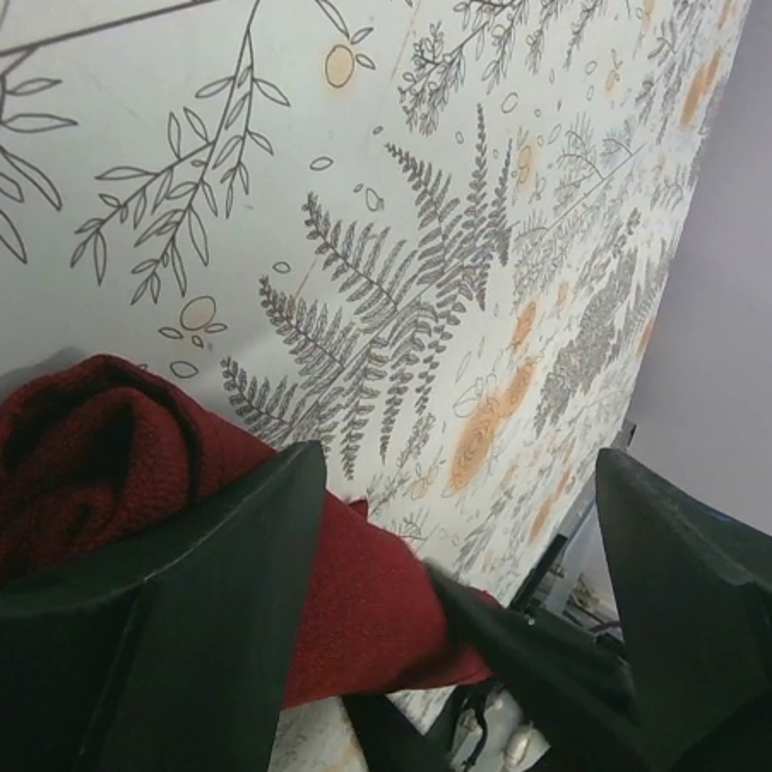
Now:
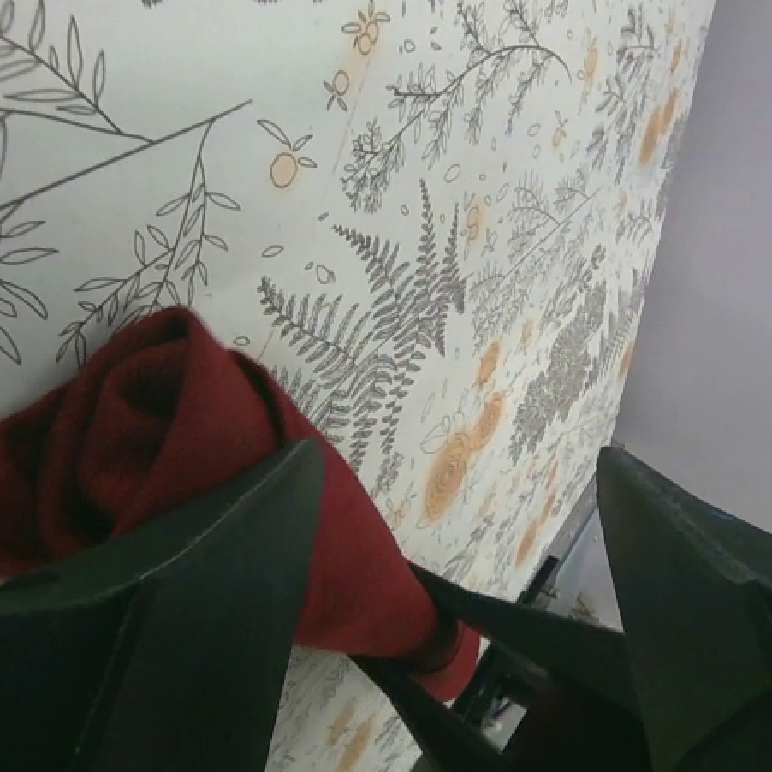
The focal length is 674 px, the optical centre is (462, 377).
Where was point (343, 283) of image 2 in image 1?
[391, 213]
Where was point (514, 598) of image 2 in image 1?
[523, 577]
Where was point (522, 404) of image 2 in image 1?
[551, 373]
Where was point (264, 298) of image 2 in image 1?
[309, 219]
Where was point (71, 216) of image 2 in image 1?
[94, 80]
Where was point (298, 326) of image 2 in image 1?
[342, 257]
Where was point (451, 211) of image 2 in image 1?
[504, 147]
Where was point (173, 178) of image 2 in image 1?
[217, 53]
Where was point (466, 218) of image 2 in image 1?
[518, 157]
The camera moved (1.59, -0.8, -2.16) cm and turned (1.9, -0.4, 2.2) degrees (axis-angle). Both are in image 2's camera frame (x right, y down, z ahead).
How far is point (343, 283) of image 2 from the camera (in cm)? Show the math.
Match in image 1: (391, 213)
Lens distortion: small
Without the rotation = (391, 213) rotated by (-1.9, 0.4, -2.2) degrees = (390, 239)
Shift in x = 390 − 343 = 47 px
Pixels from centre = 390 − 462 = -72 px
Depth = (focal length × move right − pixels from centre × move ahead) / shift = (674 × 1.59 − (-72) × (-2.16)) / 47 = (1071.66 − 155.52) / 47 = 916.14 / 47 = 19.5 cm
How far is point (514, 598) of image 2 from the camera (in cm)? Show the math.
Match in image 1: (523, 577)
Lens distortion: small
Without the rotation = (523, 577) rotated by (-1.9, 0.4, -2.2) degrees = (537, 599)
Shift in x = 537 − 514 = 23 px
Pixels from centre = 537 − 462 = 75 px
Depth = (focal length × move right − pixels from centre × move ahead) / shift = (674 × 1.59 − 75 × (-2.16)) / 23 = (1071.66 − (-162)) / 23 = 1233.66 / 23 = 53.6 cm
